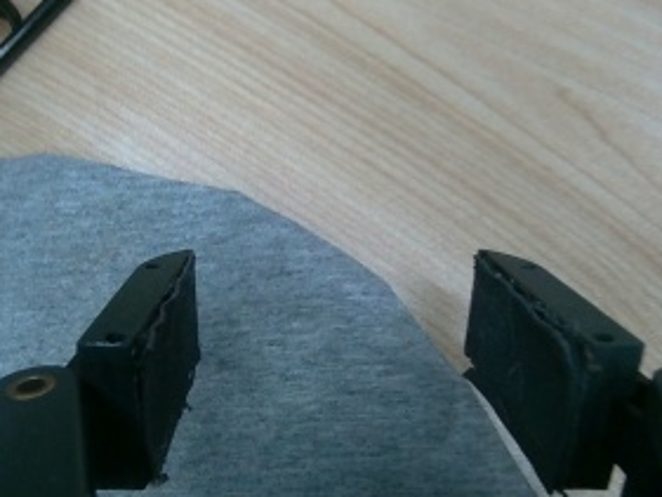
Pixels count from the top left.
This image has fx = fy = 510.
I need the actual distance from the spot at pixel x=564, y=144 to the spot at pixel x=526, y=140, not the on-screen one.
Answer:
0.010 meters
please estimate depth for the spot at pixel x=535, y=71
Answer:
0.141 meters
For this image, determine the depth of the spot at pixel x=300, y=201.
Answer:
0.127 meters
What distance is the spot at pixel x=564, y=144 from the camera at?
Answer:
0.136 meters
